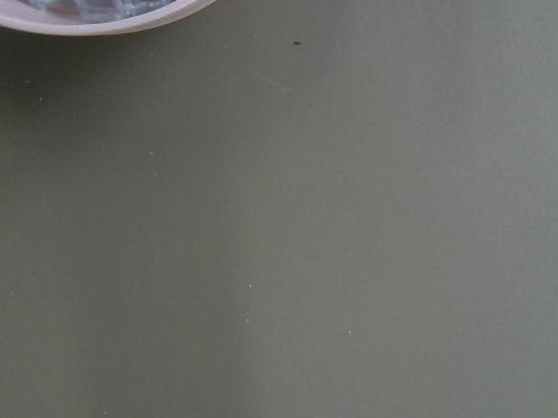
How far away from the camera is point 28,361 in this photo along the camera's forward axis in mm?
355

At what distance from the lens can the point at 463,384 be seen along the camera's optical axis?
334mm

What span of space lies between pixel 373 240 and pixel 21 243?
0.636 ft

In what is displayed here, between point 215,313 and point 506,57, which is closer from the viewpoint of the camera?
point 506,57

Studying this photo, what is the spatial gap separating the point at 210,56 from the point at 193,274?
0.119 m

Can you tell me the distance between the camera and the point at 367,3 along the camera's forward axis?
1.052 ft

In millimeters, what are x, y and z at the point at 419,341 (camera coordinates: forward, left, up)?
(334, -77, -73)

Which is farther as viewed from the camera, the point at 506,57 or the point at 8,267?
the point at 8,267

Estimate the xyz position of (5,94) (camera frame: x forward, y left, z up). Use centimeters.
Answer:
(34.3, 14.9, 6.3)

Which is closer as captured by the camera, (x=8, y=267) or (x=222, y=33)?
(x=222, y=33)

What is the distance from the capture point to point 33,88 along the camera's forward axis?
34.1 centimetres

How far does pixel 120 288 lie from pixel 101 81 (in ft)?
0.373

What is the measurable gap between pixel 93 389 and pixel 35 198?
111mm

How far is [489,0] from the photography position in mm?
315

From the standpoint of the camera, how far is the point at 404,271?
33.2 centimetres

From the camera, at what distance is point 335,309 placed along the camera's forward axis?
1.106 ft

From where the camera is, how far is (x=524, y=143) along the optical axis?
32.0 centimetres

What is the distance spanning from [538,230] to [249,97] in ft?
0.563

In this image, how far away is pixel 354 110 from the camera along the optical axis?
1.071 ft

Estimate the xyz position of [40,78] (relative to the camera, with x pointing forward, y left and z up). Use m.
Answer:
(0.340, 0.129, 0.071)
